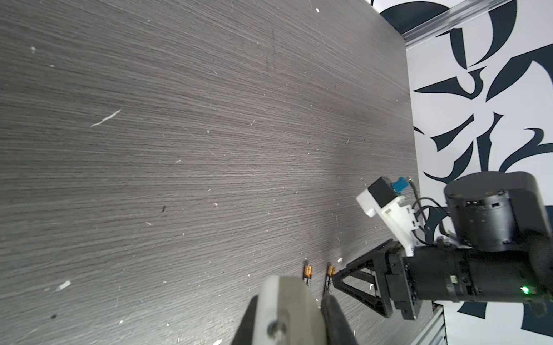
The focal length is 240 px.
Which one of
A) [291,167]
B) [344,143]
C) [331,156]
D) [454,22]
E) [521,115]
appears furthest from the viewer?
[454,22]

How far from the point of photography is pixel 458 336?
23.85 inches

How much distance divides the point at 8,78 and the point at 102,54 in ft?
0.191

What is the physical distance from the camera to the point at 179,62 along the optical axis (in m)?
0.243

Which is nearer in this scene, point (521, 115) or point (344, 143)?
point (344, 143)

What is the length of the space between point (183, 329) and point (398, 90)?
63.4 cm

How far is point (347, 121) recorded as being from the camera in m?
0.426

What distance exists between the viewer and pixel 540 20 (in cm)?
49.7

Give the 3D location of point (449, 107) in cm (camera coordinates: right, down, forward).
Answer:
(47.2, -16.6, 62.6)

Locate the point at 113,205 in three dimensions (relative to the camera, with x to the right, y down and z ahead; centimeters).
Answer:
(-12.7, 2.4, 19.7)

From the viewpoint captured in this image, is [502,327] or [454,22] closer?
[502,327]

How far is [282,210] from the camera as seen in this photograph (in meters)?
0.308

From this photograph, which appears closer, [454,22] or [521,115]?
[521,115]

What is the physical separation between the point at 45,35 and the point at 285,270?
0.296 m

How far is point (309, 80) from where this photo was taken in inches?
14.53

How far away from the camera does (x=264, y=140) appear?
0.989 feet

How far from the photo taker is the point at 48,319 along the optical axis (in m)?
0.169

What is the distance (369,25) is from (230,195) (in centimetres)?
49.1

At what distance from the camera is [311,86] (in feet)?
1.217

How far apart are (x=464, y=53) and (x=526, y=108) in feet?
0.644

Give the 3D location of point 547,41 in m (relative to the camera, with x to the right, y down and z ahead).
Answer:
(0.594, -0.268, 0.488)

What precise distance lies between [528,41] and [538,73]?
7.5 centimetres

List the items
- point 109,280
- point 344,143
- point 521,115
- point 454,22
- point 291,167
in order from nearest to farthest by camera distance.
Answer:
point 109,280 → point 291,167 → point 344,143 → point 521,115 → point 454,22
